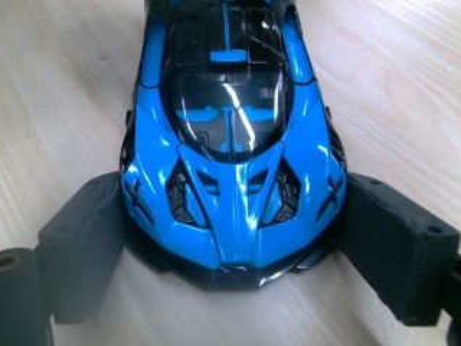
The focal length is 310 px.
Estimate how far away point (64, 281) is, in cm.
6.3
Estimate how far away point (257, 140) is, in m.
0.097
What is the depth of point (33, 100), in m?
0.137
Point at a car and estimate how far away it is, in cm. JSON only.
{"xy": [234, 166], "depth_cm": 9.4}
